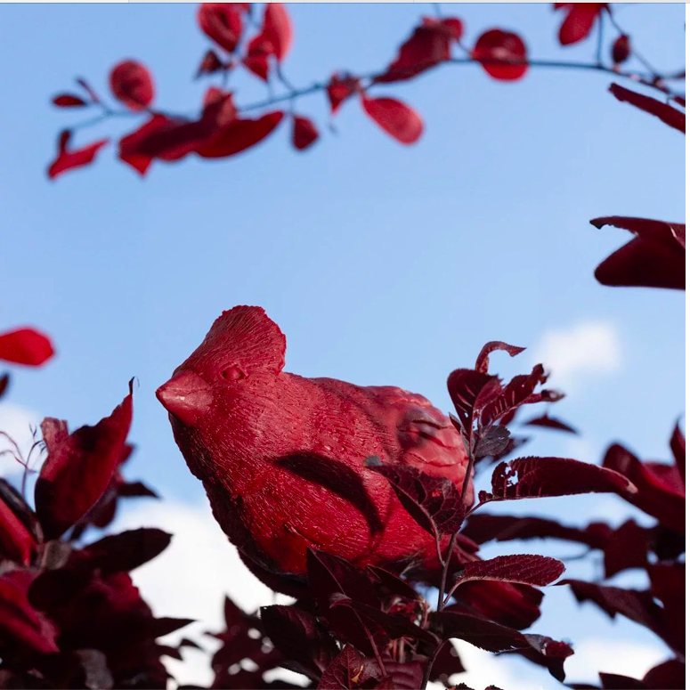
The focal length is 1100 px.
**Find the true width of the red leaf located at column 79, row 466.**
Approximately 3 cm

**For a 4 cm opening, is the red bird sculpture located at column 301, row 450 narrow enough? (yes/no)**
No

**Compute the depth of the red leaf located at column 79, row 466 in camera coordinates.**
Approximately 45 cm

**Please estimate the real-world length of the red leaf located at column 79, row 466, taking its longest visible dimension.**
Approximately 7 cm

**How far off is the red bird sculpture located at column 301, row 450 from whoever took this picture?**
Approximately 39 cm

